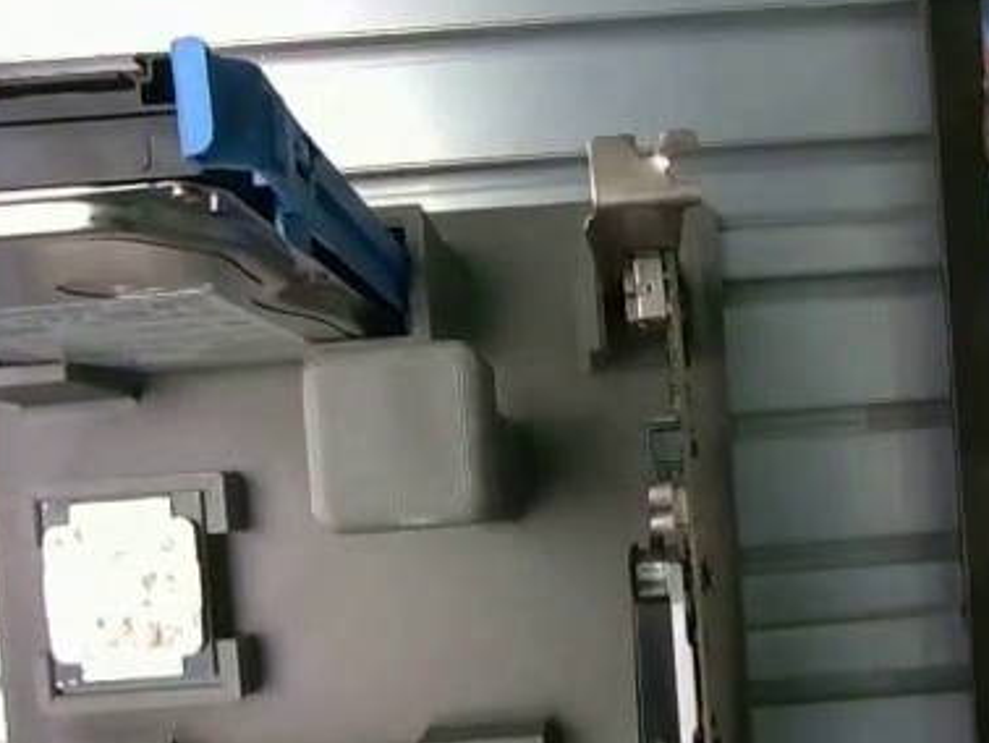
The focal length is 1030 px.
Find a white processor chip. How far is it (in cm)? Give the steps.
Position in the image: (124, 563)
Opposite edges: (118, 499), (128, 677)
Size in pixels = √((128 - 118)² + (677 - 499)²) = 178 px
Real size ≈ 4.9 cm
Distance = focal length · real size / size in pixels = 1030 · 4.9 / 178 = 28.4 cm
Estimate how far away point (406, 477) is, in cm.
16.0
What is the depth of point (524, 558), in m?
0.301
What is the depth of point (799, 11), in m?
0.301
